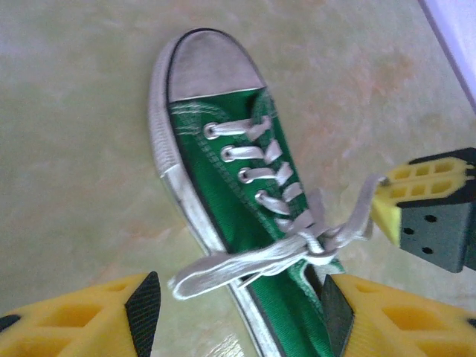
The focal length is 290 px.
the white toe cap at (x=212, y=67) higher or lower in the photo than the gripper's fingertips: higher
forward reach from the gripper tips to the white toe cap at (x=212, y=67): 12.3 centimetres
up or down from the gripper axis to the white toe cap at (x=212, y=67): up
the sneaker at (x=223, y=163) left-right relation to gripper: left
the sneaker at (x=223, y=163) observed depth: 18.0 centimetres
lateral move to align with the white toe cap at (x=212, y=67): left 1.9 centimetres
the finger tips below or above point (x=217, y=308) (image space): above
